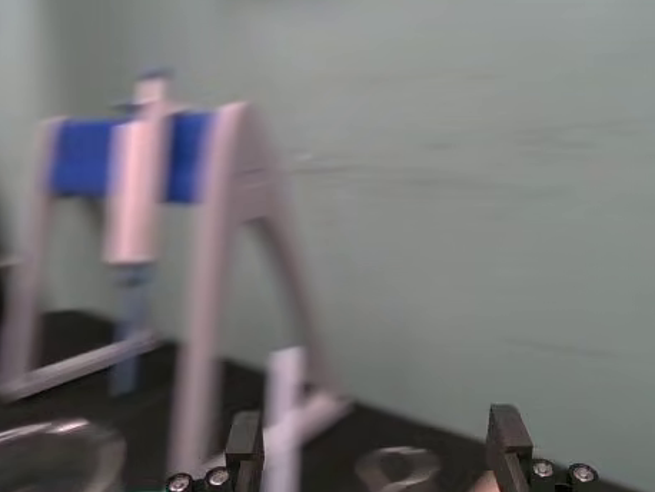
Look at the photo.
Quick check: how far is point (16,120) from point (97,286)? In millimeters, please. Just about 481 mm.
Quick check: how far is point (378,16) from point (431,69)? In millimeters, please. Just about 102 mm.
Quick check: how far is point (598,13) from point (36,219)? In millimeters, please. Just about 594 mm.
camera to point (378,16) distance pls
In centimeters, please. It's about 70.7 cm away.
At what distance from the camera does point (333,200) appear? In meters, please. Point (333,200) sits about 0.829 m away.
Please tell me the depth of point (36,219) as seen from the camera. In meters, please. Looks like 0.553 m.
